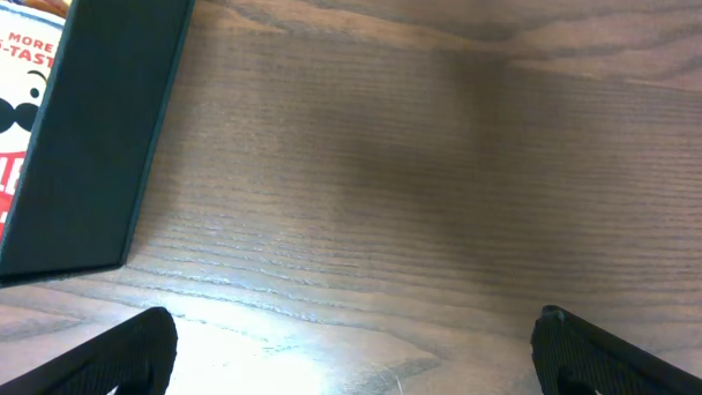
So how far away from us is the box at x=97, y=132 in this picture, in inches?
6.4 inches.
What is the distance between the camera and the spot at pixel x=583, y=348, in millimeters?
75 millimeters.
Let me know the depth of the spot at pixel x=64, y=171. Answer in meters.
0.145 meters.
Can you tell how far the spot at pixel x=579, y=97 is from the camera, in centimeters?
23.3 centimeters.
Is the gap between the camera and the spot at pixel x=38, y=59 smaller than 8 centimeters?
Nope.
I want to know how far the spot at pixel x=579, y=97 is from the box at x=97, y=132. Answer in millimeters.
265 millimeters.
